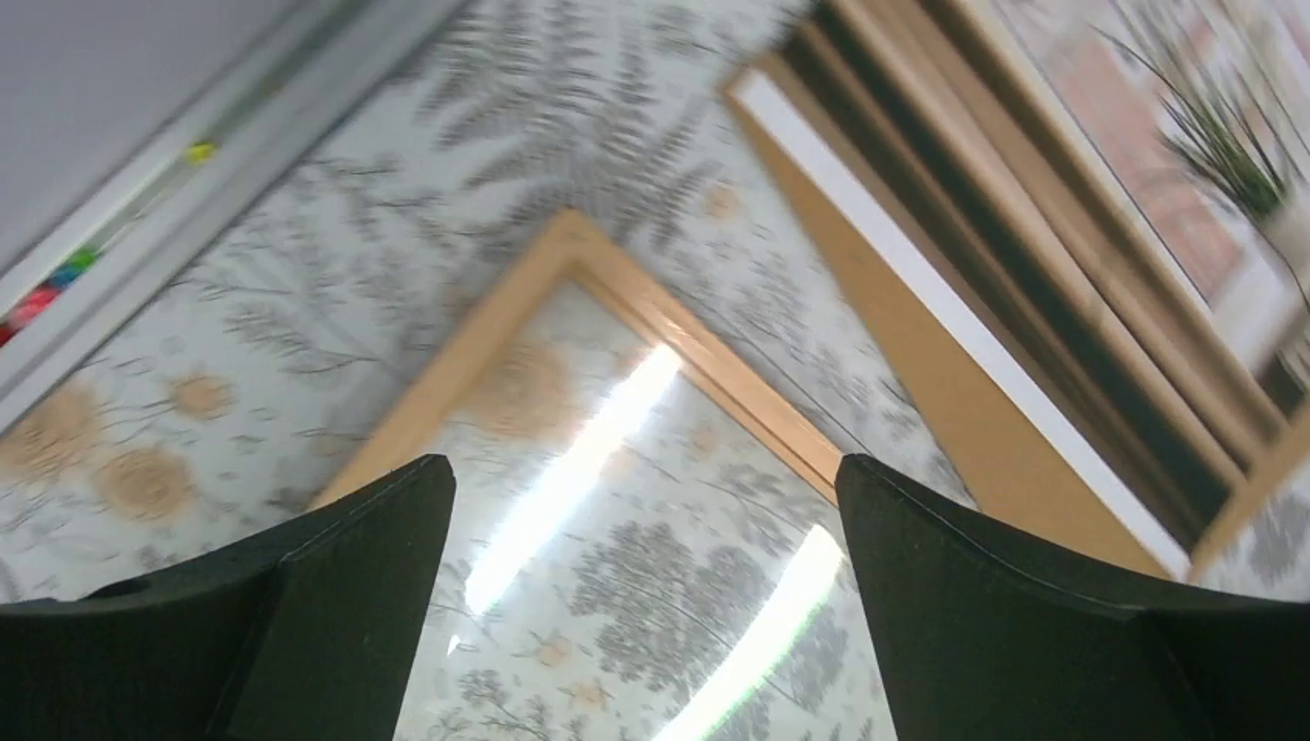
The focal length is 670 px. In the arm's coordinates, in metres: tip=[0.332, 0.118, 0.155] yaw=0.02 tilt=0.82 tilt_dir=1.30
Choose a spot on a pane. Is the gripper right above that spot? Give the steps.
Pane: at (643, 613)
Spot straight below the gripper: (554, 391)
Offset right in the picture: about 0.041 m
Offset up in the picture: about -0.105 m
Picture right, in the arm's axes = (cos(yaw), sin(yaw)) = (cos(0.02), sin(0.02)) = (1.000, 0.020)
Picture up, in the arm's axes = (-sin(yaw), cos(yaw)) = (-0.020, 1.000)
Move = offset right * picture right + offset up * picture up = 0.041 * (1.000, 0.020) + (-0.105) * (-0.020, 1.000) = (0.043, -0.104) m
Goal = tip + move = (0.332, 0.118) + (0.043, -0.104) = (0.375, 0.014) m
Length of the move = sqrt(0.043^2 + (-0.104)^2) = 0.113 m
Lined up (within 0.02 m)? 0.113 >= 0.02, so no
